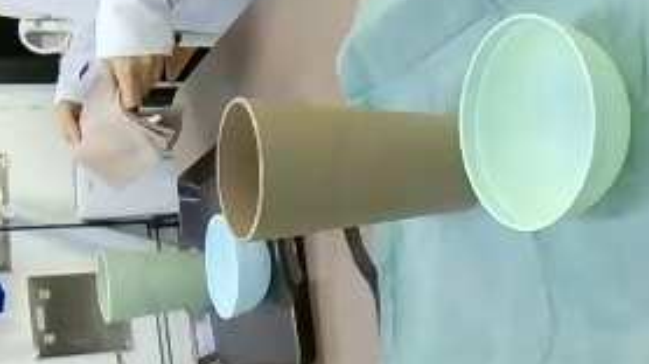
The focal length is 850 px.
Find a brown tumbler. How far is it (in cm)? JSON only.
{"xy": [299, 166], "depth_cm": 47.6}
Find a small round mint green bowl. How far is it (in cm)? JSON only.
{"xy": [545, 103], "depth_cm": 48.6}
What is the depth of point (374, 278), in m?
0.664
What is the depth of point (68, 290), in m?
4.113
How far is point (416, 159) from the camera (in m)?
0.524
